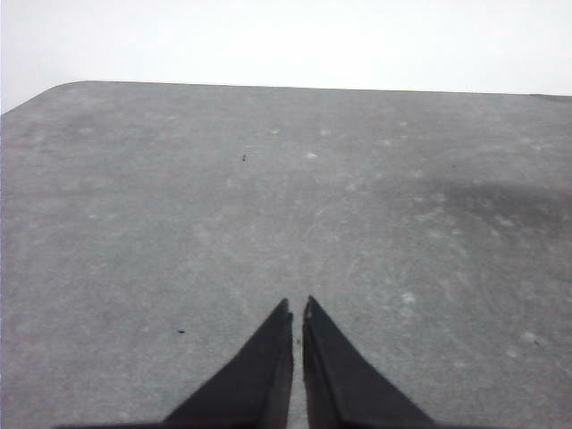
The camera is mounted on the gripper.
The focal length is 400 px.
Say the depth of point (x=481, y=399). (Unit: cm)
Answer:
The camera is 22.1cm from point (x=481, y=399).
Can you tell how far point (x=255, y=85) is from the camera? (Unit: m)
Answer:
The depth is 0.694m.
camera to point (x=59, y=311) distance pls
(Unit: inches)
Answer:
The camera is 10.5in from point (x=59, y=311).
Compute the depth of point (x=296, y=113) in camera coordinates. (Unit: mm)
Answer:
593mm from the camera.
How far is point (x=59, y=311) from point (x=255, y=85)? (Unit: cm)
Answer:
roughly 51.9cm
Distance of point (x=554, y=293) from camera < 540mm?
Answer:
yes
